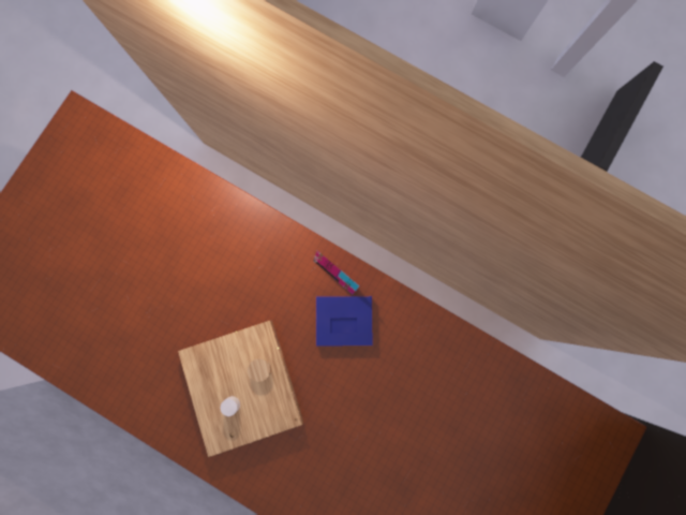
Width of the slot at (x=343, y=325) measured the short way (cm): 3.1 cm
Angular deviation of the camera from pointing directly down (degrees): 6°
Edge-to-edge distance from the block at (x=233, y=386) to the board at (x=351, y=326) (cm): 7.3 cm
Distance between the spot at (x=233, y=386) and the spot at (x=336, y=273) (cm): 30.8 cm
